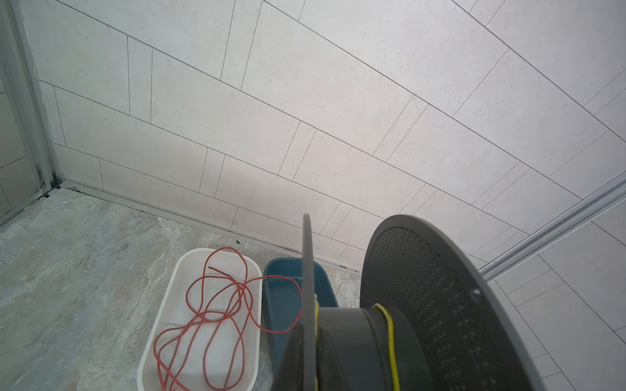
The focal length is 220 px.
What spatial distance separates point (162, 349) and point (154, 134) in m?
0.38

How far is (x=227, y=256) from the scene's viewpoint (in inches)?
18.20

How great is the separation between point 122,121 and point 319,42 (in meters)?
0.41

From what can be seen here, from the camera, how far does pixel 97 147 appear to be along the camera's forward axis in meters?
0.46

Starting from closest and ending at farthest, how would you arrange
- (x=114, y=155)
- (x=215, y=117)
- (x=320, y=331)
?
(x=320, y=331) < (x=215, y=117) < (x=114, y=155)

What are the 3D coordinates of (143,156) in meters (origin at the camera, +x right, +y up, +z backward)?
(-0.373, 0.079, -0.479)

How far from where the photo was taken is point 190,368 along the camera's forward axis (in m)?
0.34

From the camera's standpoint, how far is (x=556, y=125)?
1.578 ft

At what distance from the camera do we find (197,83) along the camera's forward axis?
1.341ft

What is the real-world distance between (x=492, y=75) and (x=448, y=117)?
3.39 inches

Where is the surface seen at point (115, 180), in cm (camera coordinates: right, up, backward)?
(-46.6, 3.2, -50.7)

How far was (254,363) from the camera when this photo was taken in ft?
1.13

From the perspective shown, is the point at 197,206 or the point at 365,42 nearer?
the point at 365,42

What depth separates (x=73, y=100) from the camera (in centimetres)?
40.9

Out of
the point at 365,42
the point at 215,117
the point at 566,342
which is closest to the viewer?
the point at 365,42

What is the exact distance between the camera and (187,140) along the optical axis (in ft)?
1.53

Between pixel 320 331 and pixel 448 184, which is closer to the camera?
pixel 320 331

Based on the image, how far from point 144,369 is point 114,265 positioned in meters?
0.22

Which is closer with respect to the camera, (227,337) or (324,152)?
(227,337)

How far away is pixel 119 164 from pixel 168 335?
0.37 m

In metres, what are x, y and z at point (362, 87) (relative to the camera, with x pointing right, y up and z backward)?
(0.089, 0.186, -0.428)

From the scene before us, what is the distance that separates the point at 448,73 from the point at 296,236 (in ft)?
1.57

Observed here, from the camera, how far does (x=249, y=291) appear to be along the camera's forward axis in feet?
1.48
